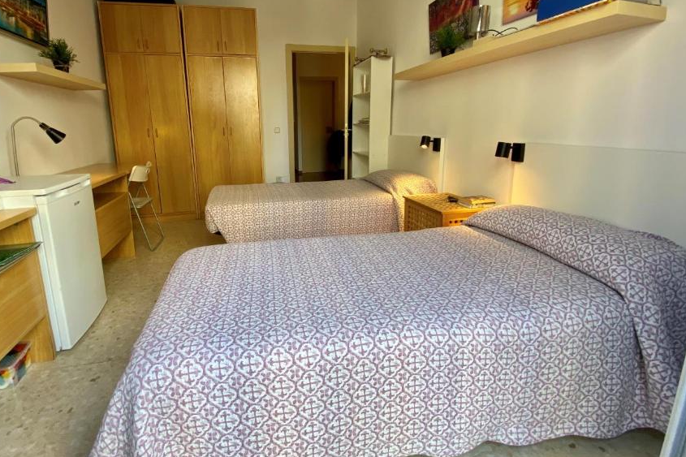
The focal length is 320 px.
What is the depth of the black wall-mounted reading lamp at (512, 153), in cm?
187.2
